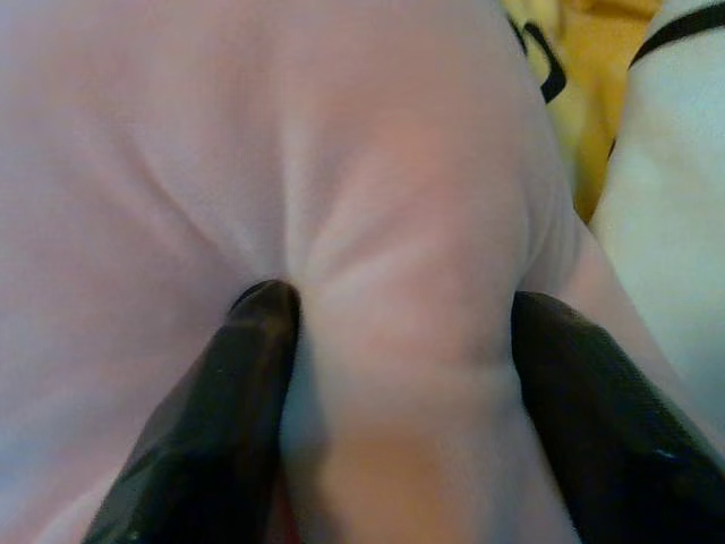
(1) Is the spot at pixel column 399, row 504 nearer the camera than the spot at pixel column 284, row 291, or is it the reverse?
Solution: the spot at pixel column 399, row 504
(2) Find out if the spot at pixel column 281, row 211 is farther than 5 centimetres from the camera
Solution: yes
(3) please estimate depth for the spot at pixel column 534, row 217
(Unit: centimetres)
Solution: 9.5 centimetres
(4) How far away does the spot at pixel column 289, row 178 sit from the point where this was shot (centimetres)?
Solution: 8.8 centimetres
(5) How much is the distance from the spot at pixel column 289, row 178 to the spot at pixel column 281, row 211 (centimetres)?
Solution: 0.7 centimetres
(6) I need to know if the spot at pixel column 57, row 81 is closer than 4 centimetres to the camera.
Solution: no
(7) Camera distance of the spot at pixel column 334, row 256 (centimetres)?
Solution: 8.7 centimetres
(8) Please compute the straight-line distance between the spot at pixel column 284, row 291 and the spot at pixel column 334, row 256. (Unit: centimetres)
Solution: 1.2 centimetres
